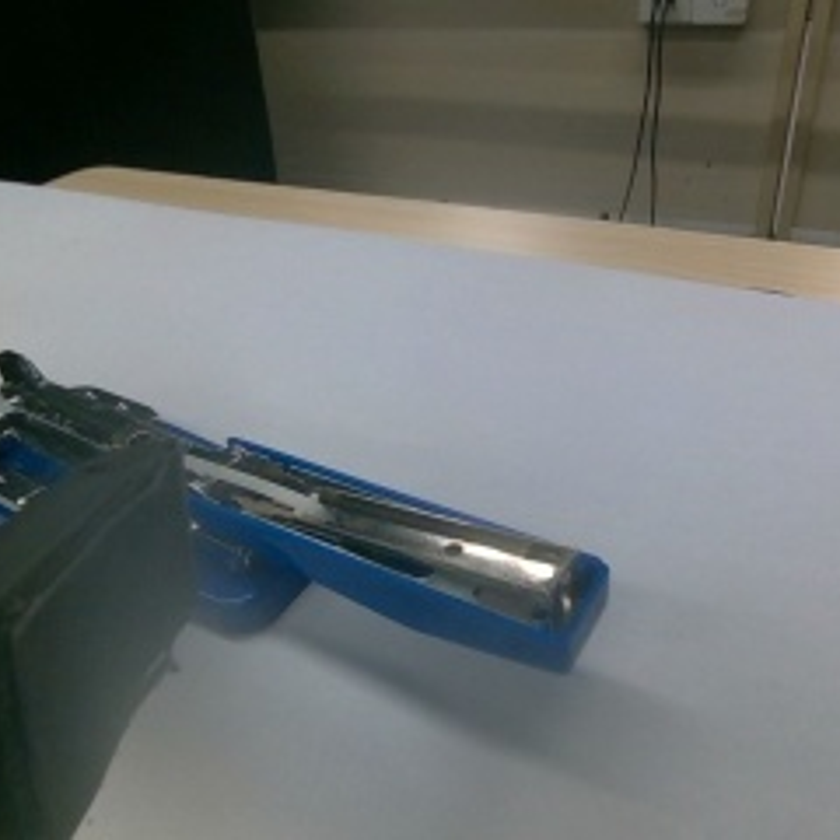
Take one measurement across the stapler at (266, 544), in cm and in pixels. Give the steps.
True size ≈ 4.6 cm
Edge pixels: (236, 631), (296, 460)
Size in the image = √((296 - 236)² + (631 - 460)²) = 181 px
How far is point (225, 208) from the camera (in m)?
0.513
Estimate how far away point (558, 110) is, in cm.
138.5
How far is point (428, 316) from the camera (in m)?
0.326
